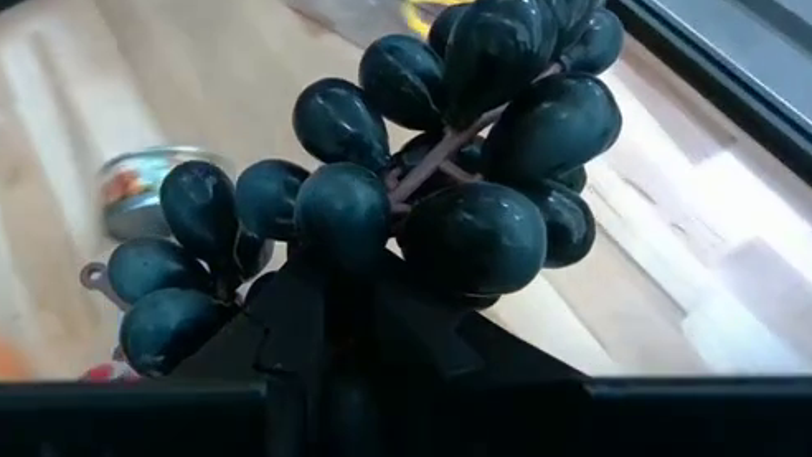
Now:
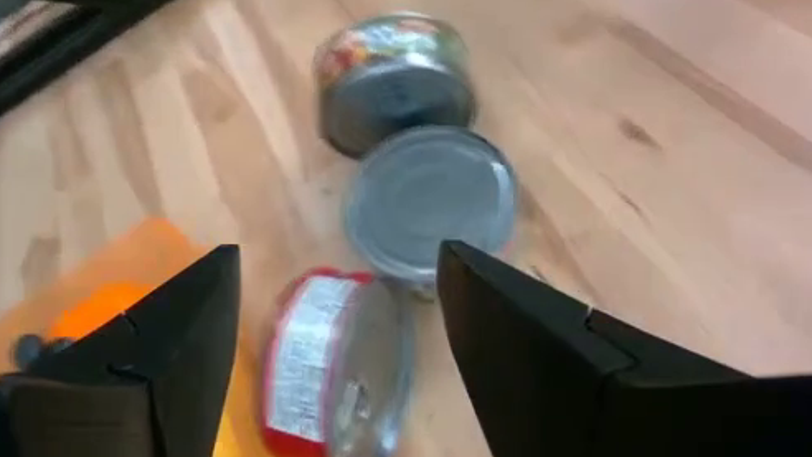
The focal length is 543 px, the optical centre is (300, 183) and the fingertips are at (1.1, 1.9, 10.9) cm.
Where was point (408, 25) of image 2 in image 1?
[178, 160]
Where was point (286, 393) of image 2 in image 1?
out of view
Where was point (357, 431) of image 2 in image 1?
out of view
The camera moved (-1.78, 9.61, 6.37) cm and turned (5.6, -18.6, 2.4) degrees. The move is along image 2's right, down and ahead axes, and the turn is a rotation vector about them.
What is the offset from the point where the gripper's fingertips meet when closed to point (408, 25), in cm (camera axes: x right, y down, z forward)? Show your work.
Same point in image 1: (178, 160)
Lens distortion: small
With the camera's turn undone = (178, 160) rotated by (-5.6, 18.6, -2.4) degrees = (357, 215)
Disparity in y = 215 - 25 = 190 px
Pixels from centre = 215 - 183 = 32 px
Depth = (focal length * move down - pixels from centre * move ahead) / disparity = (543 * 9.61 - 32 * 6.37) / 190 = (5218.23 - 203.84) / 190 = 5014.39 / 190 = 26.4 cm
Right of the camera = (x - centre x) * depth / focal length = (408 - 300) * 26.4 / 543 = 5.3 cm
Down from the camera = (y - centre y) * depth / focal length = (25 - 183) * 26.4 / 543 = -7.7 cm
From the fingertips = (right, down, depth) - fingertips = (5.3, -7.7, 26.4) - (1.1, 1.9, 10.9) = (4.2, -9.6, 15.5) cm
Between the fingers? no
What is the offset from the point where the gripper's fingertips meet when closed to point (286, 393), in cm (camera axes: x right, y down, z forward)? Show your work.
Same point in image 1: out of view, so can't triangulate
Estimated depth: about 19.3 cm
Right of the camera = (x - centre x) * depth / focal length = (286 - 300) * 19.3 / 543 = -0.5 cm
Down from the camera = (y - centre y) * depth / focal length = (393 - 183) * 19.3 / 543 = 7.5 cm
From the fingertips = (right, down, depth) - fingertips = (-0.5, 7.5, 19.3) - (1.1, 1.9, 10.9) = (-1.6, 5.6, 8.4) cm
Between the fingers? no
